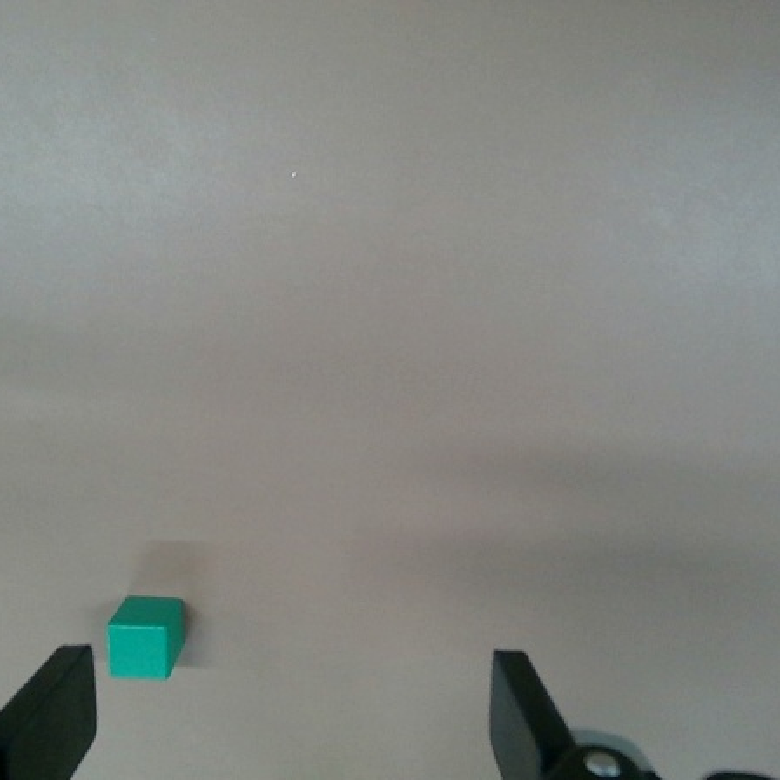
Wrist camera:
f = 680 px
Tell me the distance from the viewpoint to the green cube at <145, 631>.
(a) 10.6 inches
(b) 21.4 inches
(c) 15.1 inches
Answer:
(b)
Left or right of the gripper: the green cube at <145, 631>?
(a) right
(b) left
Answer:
(b)
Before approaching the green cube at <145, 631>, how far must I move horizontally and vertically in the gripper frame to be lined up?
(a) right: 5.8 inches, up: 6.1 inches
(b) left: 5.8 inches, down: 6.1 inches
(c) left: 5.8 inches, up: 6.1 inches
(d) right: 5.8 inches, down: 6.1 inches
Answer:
(b)
